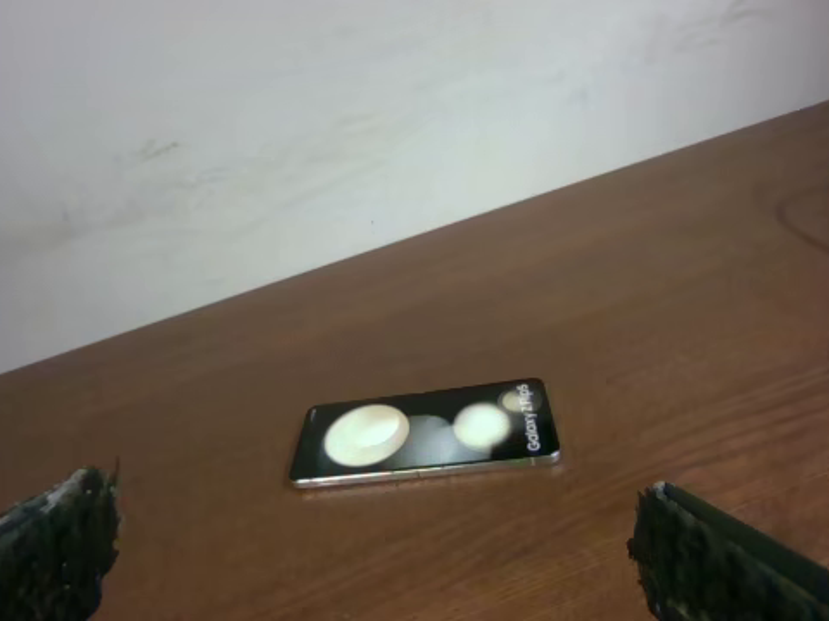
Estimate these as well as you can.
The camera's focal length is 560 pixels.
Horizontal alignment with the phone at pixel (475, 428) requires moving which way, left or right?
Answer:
I'm going with right.
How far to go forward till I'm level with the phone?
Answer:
Approximately 20.8 cm.
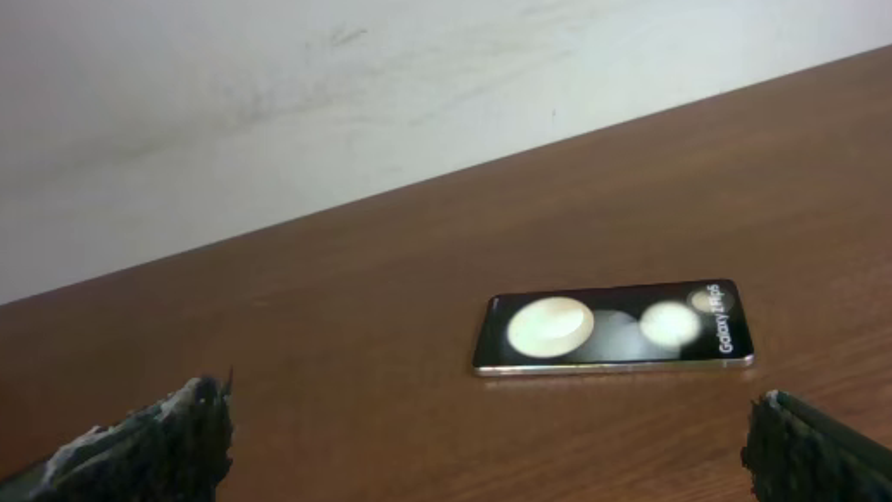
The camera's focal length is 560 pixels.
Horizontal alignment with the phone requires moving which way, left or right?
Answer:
I'm going with right.
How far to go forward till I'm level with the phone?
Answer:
Approximately 20.7 cm.
